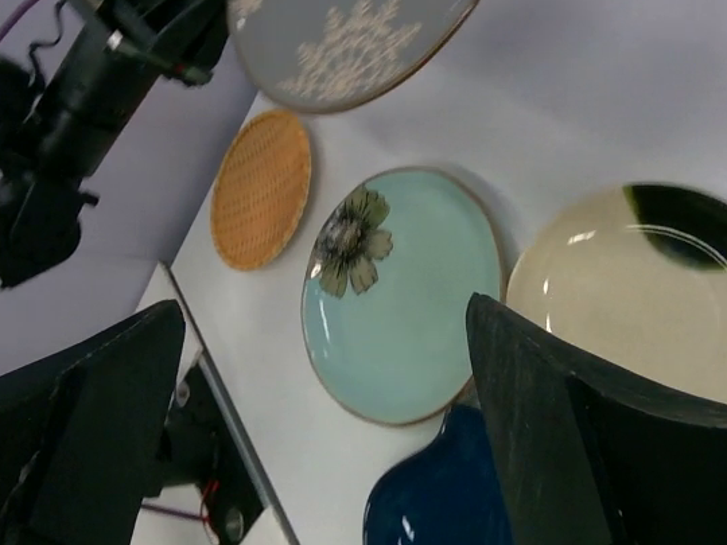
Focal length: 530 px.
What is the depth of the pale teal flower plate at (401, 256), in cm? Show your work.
Physical span: about 19.8 cm
Edge pixels: (354, 412), (444, 174)
Span in pixels = sqrt((444 - 354)^2 + (412 - 174)^2) = 254 px
Distance = focal length * physical span / span in pixels = 530 * 19.8 / 254 = 41.3 cm
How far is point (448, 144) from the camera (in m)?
0.418
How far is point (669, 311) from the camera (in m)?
0.284
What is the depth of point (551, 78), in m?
0.364
